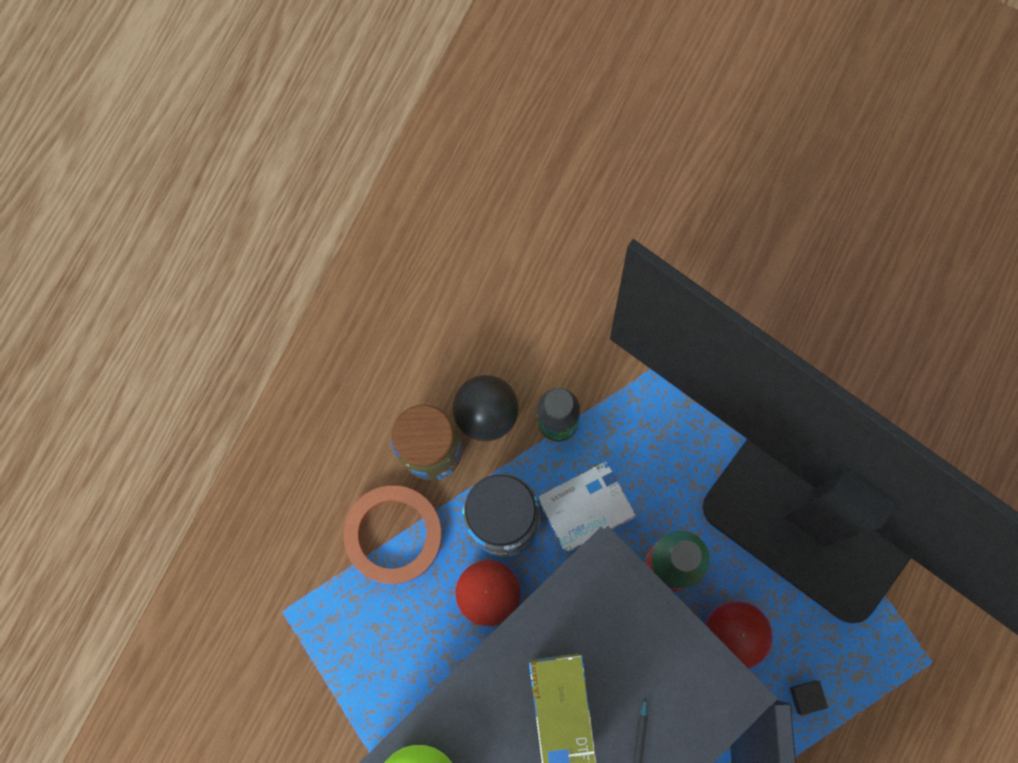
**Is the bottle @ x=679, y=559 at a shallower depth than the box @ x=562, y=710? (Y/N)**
N

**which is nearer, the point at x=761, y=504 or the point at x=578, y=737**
point at x=578, y=737

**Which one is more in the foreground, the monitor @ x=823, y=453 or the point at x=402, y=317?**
monitor @ x=823, y=453

